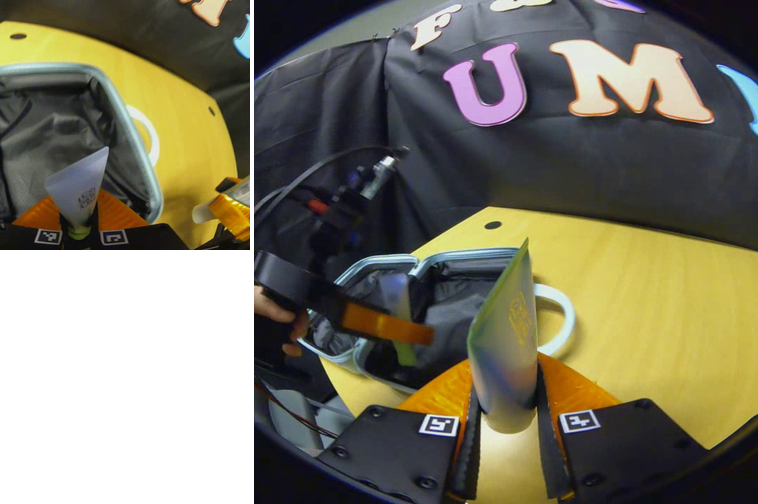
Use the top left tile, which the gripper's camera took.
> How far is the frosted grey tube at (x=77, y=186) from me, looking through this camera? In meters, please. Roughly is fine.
0.07 m
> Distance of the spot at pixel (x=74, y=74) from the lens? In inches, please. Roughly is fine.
10 in
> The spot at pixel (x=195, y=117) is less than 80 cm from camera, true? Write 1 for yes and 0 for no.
1
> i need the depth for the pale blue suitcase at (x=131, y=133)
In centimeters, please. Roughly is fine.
24 cm
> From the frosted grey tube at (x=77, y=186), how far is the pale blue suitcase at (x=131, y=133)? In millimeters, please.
170 mm
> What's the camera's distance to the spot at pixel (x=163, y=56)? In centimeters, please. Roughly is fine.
51 cm
